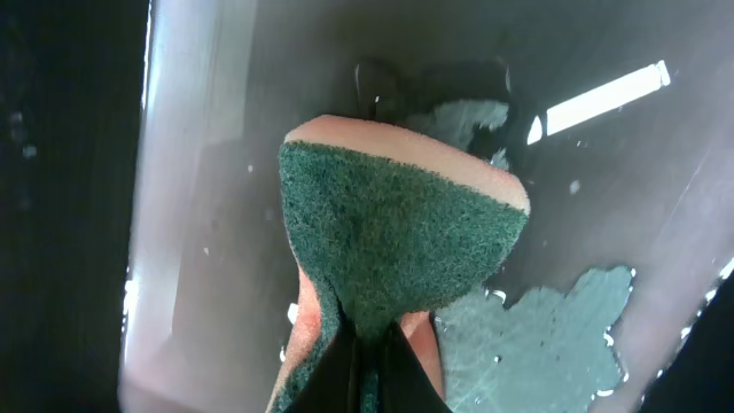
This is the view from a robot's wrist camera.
- What distance is the spot at pixel (348, 30) from the camera at?
(A) 17.1 centimetres
(B) 10.0 centimetres
- (B) 10.0 centimetres
- Can you tell how far the soft sponge located at (390, 242) is from the camera?
(A) 4.4 centimetres
(B) 8.5 centimetres
- (B) 8.5 centimetres
- what is distance between the soft sponge located at (390, 242) and the spot at pixel (348, 30)
(A) 5.8 centimetres
(B) 25.3 centimetres
(C) 12.1 centimetres
- (A) 5.8 centimetres
- Say how far the spot at pixel (673, 196) is from the spot at pixel (475, 275).
(A) 2.6 centimetres
(B) 11.9 centimetres
(C) 5.6 centimetres
- (C) 5.6 centimetres
- What distance separates the spot at pixel (693, 249) from the camera?
(A) 9.6 centimetres
(B) 21.2 centimetres
(C) 14.2 centimetres
- (A) 9.6 centimetres
- Find the distance between the spot at pixel (648, 82) and the camera.
(A) 8.8 centimetres
(B) 15.0 centimetres
(C) 25.5 centimetres
(D) 5.2 centimetres
- (A) 8.8 centimetres
- Is the spot at pixel (141, 117) nearer the camera than the spot at pixel (673, 196), or is it the reverse?
(A) the spot at pixel (141, 117)
(B) the spot at pixel (673, 196)
- (B) the spot at pixel (673, 196)
